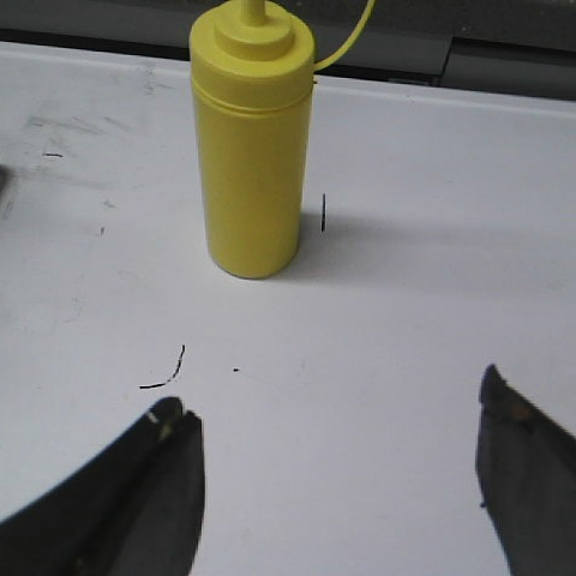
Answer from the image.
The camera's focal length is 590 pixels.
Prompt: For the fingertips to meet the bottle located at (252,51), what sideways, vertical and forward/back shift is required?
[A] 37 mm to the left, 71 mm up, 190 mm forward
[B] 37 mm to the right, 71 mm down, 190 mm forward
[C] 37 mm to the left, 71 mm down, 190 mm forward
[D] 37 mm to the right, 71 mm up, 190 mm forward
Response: [A] 37 mm to the left, 71 mm up, 190 mm forward

